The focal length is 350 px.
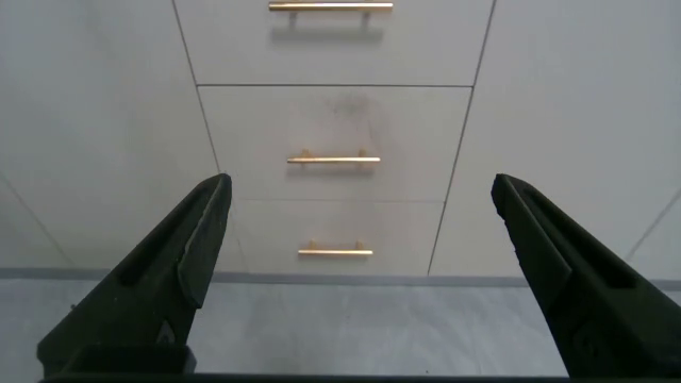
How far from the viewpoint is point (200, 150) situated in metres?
0.585

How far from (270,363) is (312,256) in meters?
0.245

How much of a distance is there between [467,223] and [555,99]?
290 mm

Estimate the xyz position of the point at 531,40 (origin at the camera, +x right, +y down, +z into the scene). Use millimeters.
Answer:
(268, -207, 470)

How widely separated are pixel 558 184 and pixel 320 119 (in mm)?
462

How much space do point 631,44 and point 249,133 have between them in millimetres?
568

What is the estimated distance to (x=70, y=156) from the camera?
1.989 feet

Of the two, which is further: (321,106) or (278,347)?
(278,347)

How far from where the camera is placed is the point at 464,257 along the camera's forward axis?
79.6cm

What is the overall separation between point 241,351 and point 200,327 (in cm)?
12.2

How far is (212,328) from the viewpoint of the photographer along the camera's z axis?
80.7 cm

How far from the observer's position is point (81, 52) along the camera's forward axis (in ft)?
1.563

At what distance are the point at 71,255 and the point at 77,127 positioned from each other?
418mm

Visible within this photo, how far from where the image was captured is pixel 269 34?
1.514ft

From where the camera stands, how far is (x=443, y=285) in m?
0.871

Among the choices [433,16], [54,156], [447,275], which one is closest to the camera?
[433,16]

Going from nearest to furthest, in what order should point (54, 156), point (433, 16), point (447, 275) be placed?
point (433, 16)
point (54, 156)
point (447, 275)

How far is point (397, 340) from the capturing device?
783mm

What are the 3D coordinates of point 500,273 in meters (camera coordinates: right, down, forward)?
(0.398, 0.202, 0.836)

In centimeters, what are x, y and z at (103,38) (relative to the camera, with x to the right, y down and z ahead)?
(-31.4, -20.6, 46.3)

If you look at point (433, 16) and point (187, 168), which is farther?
point (187, 168)

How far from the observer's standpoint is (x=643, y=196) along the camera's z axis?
2.169ft

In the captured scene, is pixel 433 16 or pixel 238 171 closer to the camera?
pixel 433 16
